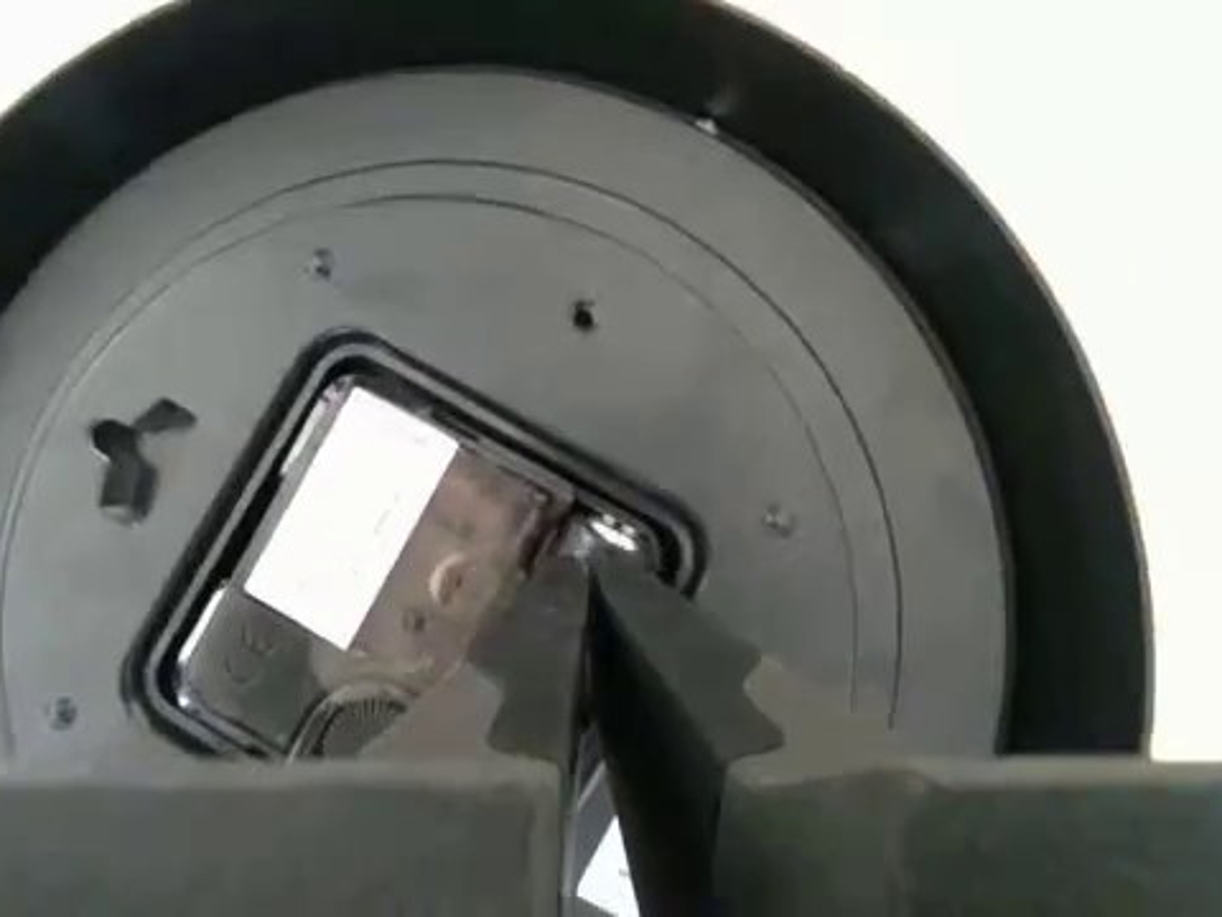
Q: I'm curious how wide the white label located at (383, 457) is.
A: 1.9 cm
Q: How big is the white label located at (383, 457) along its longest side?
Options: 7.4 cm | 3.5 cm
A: 3.5 cm
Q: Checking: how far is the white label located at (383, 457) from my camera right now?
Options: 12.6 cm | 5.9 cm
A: 12.6 cm
